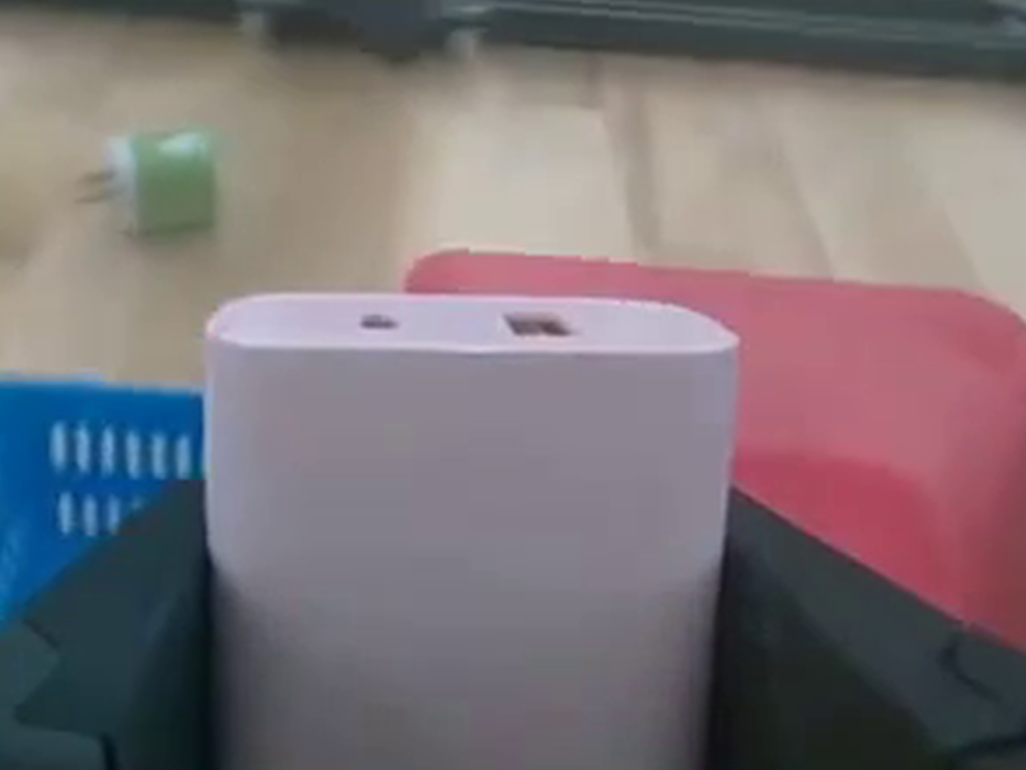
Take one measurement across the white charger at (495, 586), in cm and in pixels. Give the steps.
Real size: about 3.8 cm
Edges: (220, 581), (717, 591)
Apparent size = sqrt((717 - 220)^2 + (591 - 581)^2) = 497 px
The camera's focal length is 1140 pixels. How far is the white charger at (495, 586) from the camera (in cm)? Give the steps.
Depth = focal length * real size / apparent size = 1140 * 3.8 / 497 = 8.7 cm
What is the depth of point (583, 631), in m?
0.09
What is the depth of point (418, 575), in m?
0.08
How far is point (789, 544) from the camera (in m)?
0.09
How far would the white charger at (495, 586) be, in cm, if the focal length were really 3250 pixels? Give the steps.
Depth = focal length * real size / apparent size = 3250 * 3.8 / 497 = 24.8 cm
